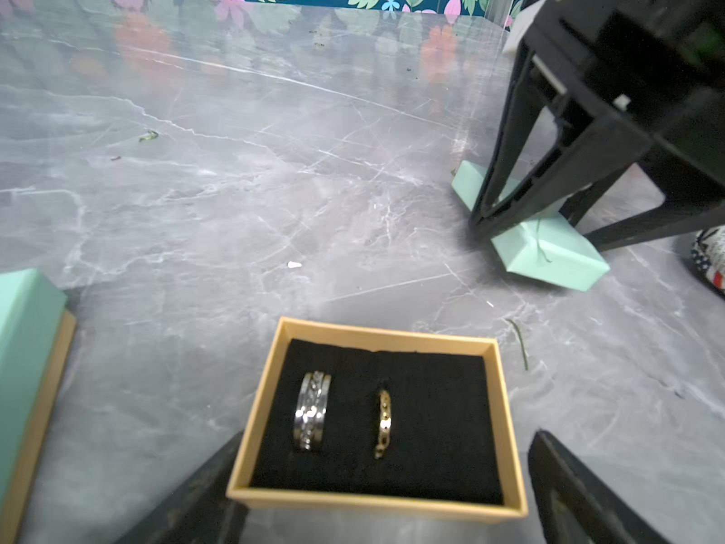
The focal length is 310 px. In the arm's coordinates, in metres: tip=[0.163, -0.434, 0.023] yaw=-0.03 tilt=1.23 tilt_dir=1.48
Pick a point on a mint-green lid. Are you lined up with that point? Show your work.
Mint-green lid: pixel (557, 263)
Going straight down, the gripper lands at: (399, 446)
Error right in the image ≈ 0.073 m
Error up in the image ≈ 0.071 m
Image right, in the arm's axes = (cos(yaw), sin(yaw)) = (cos(-0.03), sin(-0.03)) = (1.000, -0.030)
Image up, in the arm's axes = (-sin(yaw), cos(yaw)) = (0.030, 1.000)
Move = error right × image right + error up × image up = 0.073 × (1.000, -0.030) + 0.071 × (0.030, 1.000) = (0.075, 0.069) m
New position = tip + move = (0.163, -0.434) + (0.075, 0.069) = (0.238, -0.365) m
Length of the move = √(0.075² + 0.069²) = 0.102 m
Lined up (within 0.02 m)? 0.102 ≥ 0.02, so no
